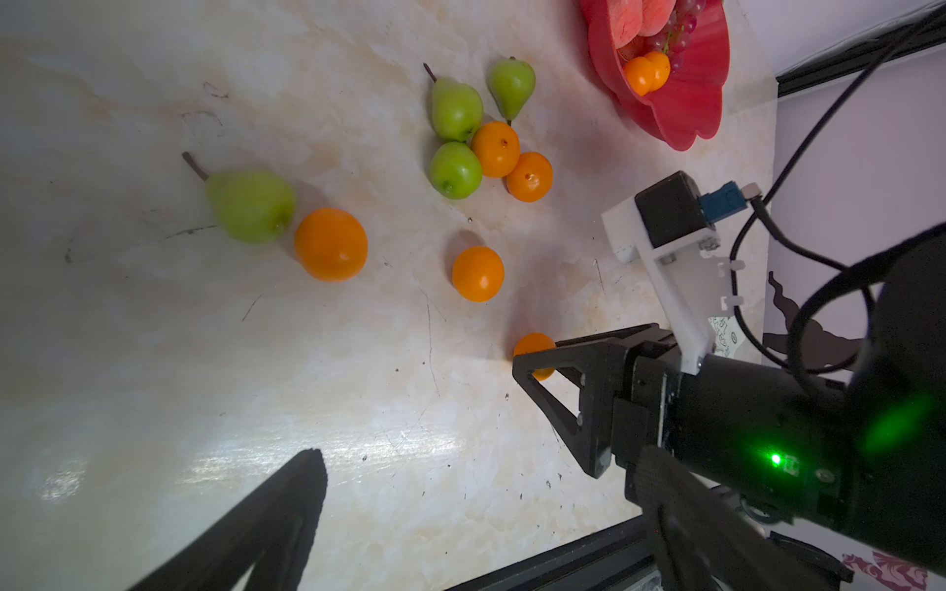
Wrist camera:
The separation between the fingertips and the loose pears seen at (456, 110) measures 17.3 centimetres.
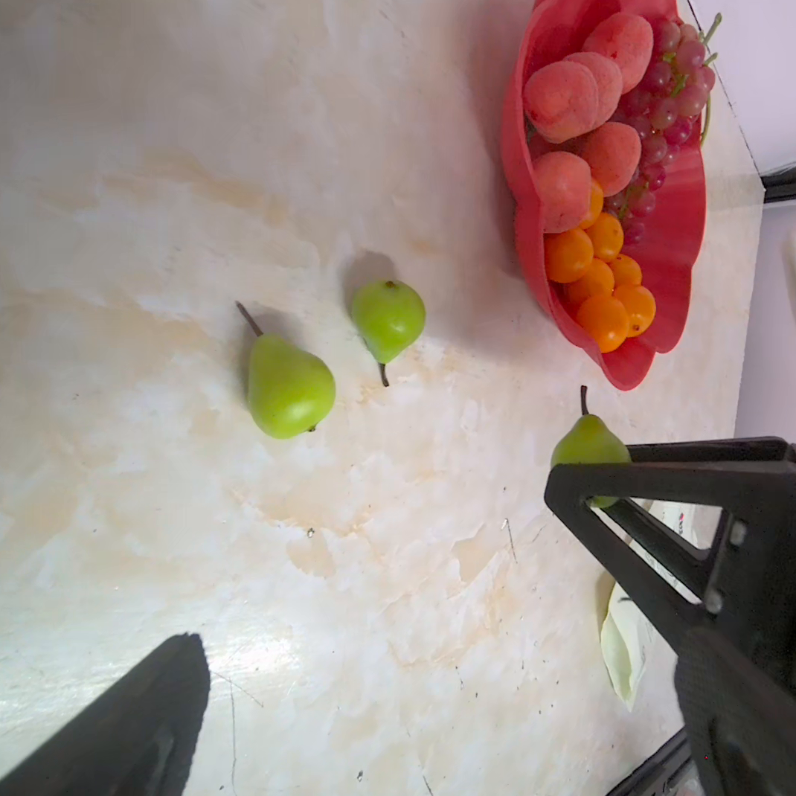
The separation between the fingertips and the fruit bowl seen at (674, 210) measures 38.9 centimetres.
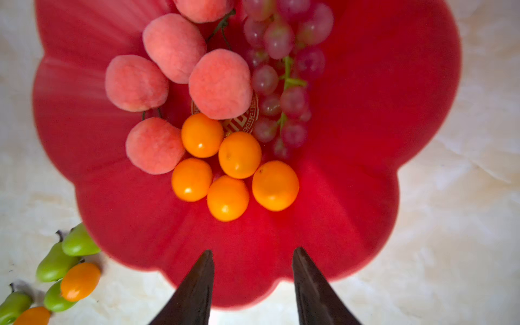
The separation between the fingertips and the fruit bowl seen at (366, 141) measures 8.7 centimetres.
